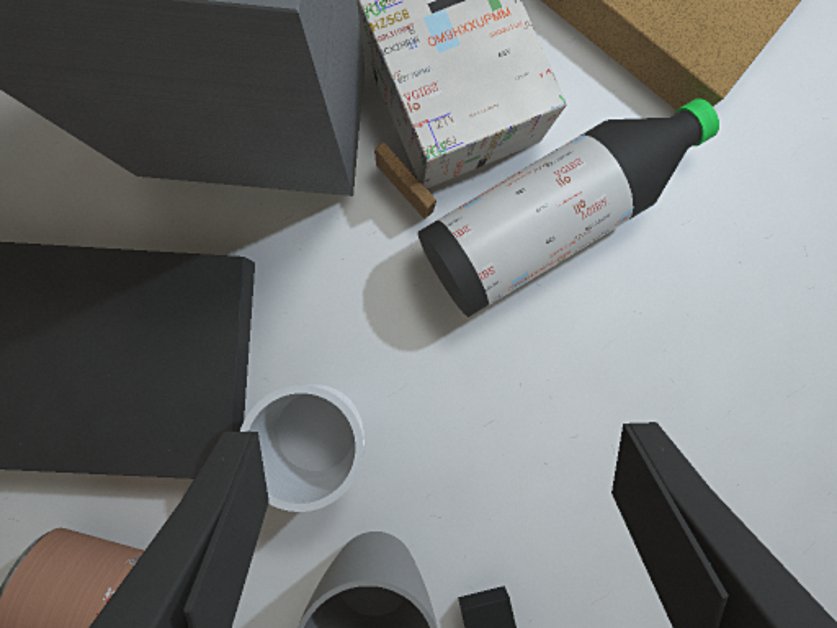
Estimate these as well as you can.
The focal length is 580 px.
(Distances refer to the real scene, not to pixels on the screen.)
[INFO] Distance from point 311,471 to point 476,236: 8.1in
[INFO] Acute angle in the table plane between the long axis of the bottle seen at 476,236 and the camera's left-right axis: 31°
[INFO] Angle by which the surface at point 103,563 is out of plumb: 25°
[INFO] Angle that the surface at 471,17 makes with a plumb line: 90°
